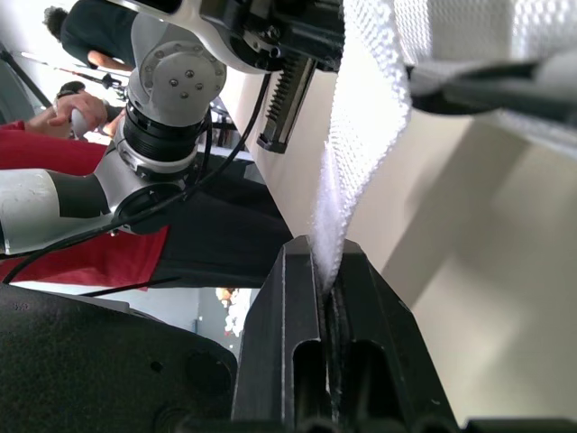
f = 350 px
please estimate depth for pixel (436, 189)
Answer in a sentence. Seen from the camera, pixel (436, 189) lies at a depth of 11.3 centimetres.
What distance separates pixel (191, 253) from the camera? Answer in a sentence. By my estimate, pixel (191, 253) is 78.9 centimetres from the camera.
what is distance between pixel (384, 218) and pixel (112, 365)
Answer in a sentence. Taking depth into account, pixel (384, 218) and pixel (112, 365) are 15.8 centimetres apart.
